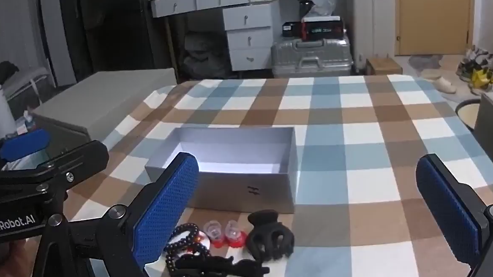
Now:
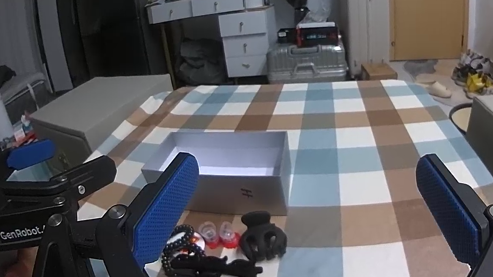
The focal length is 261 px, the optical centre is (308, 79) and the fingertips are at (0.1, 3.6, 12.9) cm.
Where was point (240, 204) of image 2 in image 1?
[246, 202]
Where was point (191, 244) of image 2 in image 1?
[195, 244]
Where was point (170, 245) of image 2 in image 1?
[174, 244]
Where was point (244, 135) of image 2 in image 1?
[249, 130]
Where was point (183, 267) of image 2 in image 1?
[187, 268]
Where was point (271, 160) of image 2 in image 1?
[277, 157]
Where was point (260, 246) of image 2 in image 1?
[267, 245]
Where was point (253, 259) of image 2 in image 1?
[259, 259]
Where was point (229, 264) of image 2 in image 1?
[235, 264]
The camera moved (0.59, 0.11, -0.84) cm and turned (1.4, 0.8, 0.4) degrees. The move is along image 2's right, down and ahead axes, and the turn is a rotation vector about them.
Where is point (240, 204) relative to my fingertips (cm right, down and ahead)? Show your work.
Match in image 1: (246, 202)
Lens distortion: too large to triangulate
Depth by eye ≈ 27.1 cm
Right of the camera ≈ -8.0 cm
Down from the camera ≈ 14.5 cm
Offset = (right, down, depth) − fingertips = (-8.0, 14.5, 27.1) − (0.1, 3.6, 12.9) = (-8.1, 10.9, 14.2) cm
Would the fingertips close on that exact spot? no
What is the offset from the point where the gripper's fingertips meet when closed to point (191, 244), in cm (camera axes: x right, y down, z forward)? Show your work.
Match in image 1: (195, 244)
Lens distortion: too large to triangulate
Depth by eye ≈ 21.6 cm
Right of the camera ≈ -12.5 cm
Down from the camera ≈ 17.6 cm
Offset = (right, down, depth) − fingertips = (-12.5, 17.6, 21.6) − (0.1, 3.6, 12.9) = (-12.6, 14.0, 8.7) cm
Would the fingertips close on that exact spot? no
